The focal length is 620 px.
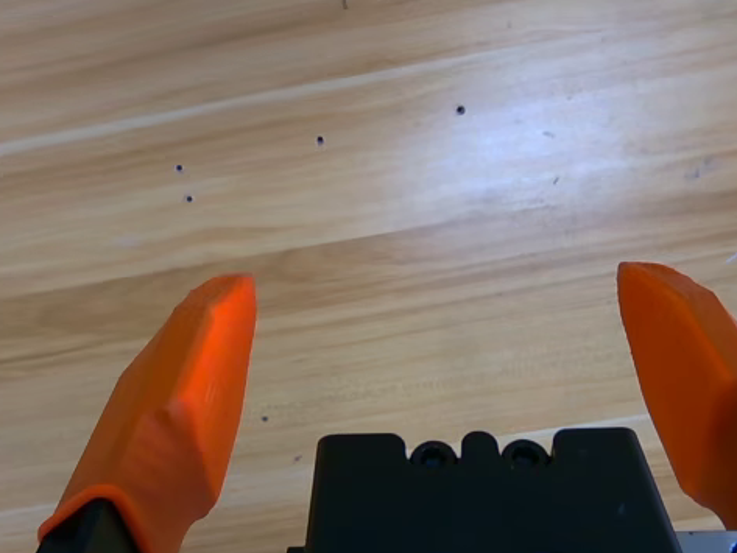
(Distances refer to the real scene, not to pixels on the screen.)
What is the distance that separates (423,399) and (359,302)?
0.236 feet

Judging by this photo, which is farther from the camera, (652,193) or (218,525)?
(218,525)

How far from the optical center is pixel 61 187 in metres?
0.30

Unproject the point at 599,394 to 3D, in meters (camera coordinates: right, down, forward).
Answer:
(0.133, 0.068, 0.348)

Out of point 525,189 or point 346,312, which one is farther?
point 346,312

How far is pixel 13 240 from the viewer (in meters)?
0.32

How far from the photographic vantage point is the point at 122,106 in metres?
0.29

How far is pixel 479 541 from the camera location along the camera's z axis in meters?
0.07

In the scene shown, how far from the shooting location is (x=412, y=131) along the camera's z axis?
28.6 centimetres

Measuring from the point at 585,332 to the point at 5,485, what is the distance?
36.0 cm

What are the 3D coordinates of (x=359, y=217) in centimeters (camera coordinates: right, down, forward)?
(-0.4, -3.0, 30.6)

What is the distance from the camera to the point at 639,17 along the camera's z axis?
26.0 cm

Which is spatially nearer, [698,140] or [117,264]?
[698,140]

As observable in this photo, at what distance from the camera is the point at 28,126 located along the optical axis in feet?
0.96

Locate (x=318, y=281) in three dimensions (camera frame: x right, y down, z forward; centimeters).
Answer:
(-2.6, 0.2, 32.2)

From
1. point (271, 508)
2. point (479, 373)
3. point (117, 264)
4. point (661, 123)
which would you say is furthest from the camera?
point (271, 508)

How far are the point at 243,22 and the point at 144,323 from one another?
166 mm

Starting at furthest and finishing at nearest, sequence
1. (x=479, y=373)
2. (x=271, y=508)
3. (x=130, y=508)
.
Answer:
(x=271, y=508)
(x=479, y=373)
(x=130, y=508)

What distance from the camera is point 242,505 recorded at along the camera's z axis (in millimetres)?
393

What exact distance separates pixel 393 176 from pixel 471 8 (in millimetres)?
84

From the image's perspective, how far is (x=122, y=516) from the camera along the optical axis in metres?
0.08

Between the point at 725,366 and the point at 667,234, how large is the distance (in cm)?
23.7
